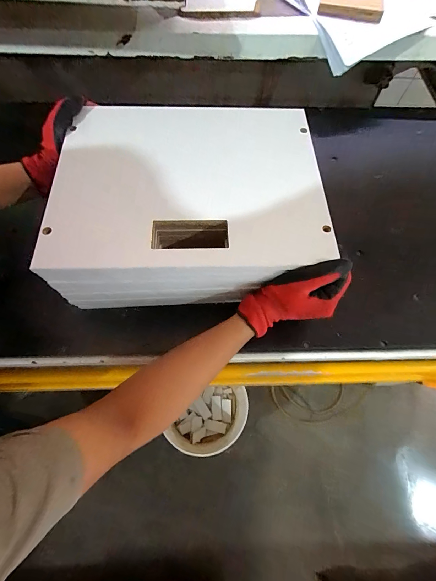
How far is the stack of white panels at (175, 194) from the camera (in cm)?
45.5
